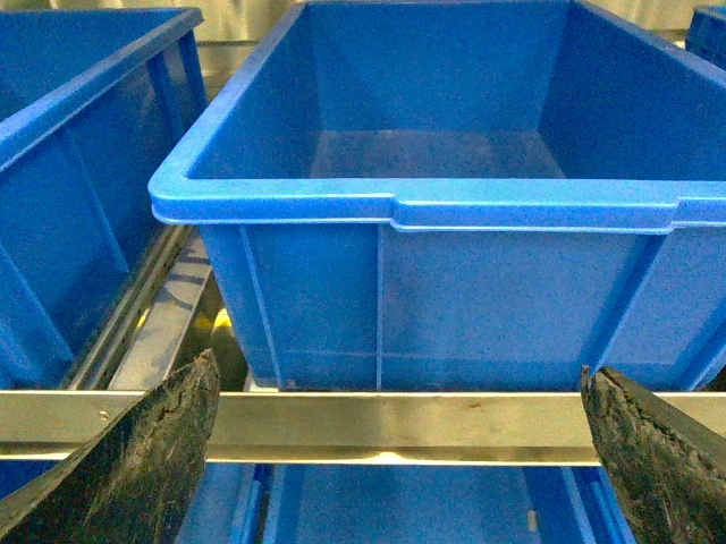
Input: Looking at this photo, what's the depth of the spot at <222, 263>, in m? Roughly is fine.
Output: The depth is 0.23 m.
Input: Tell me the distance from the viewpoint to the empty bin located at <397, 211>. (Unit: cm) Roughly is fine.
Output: Looks like 19 cm.
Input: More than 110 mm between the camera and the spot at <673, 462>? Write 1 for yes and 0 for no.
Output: 0
